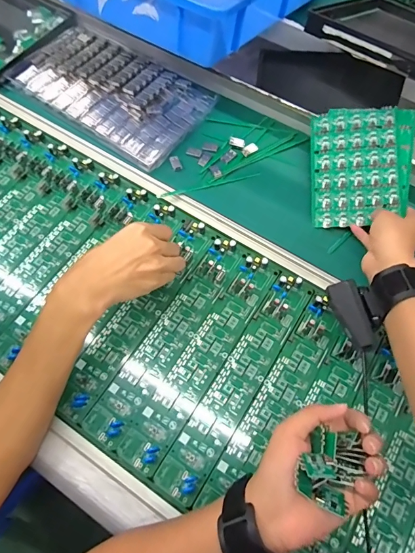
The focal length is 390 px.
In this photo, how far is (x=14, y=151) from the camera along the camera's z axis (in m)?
0.556

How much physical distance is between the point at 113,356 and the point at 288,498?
24.6 cm

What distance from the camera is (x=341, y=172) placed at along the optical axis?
505mm

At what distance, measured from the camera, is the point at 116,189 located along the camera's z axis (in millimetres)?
543

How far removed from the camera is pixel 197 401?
43.5 cm

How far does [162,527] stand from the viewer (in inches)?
13.78

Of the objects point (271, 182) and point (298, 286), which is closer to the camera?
point (298, 286)

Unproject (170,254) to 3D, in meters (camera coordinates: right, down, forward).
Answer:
(-0.041, -0.025, 0.425)

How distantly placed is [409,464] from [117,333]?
0.348 m

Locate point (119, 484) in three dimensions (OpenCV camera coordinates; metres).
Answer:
(-0.088, 0.209, 0.400)

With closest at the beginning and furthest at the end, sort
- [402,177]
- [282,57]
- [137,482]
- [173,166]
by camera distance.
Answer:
[137,482], [402,177], [173,166], [282,57]

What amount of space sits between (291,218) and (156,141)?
0.224 m

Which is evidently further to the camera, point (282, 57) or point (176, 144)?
point (282, 57)

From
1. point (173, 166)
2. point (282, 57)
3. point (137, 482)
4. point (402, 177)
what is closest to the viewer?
point (137, 482)

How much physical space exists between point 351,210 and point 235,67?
42.1 centimetres

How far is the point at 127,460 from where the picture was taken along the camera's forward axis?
0.413m

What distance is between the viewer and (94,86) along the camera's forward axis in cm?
58.9

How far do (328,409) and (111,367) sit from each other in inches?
9.72

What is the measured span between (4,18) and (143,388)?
2.241 ft

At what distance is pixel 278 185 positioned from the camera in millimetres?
532

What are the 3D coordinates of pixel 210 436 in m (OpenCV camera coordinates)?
(0.003, 0.171, 0.421)

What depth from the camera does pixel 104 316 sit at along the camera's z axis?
0.473m

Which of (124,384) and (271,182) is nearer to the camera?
(124,384)
